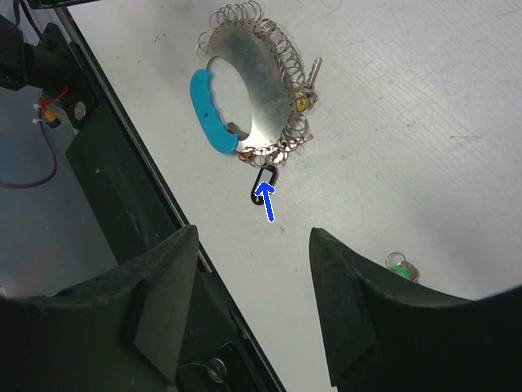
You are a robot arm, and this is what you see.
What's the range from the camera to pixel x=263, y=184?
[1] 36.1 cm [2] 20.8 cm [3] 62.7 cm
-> [1] 36.1 cm
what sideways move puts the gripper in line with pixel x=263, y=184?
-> Right by 0.8 cm.
